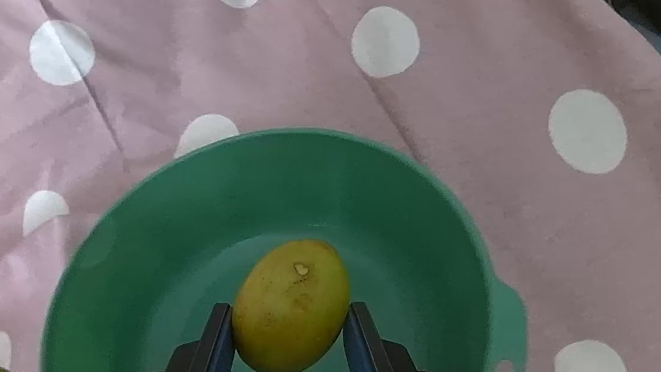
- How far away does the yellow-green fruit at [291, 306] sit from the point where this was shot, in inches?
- It's 4.1 inches away.
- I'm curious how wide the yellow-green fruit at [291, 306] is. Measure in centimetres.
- roughly 3.3 centimetres
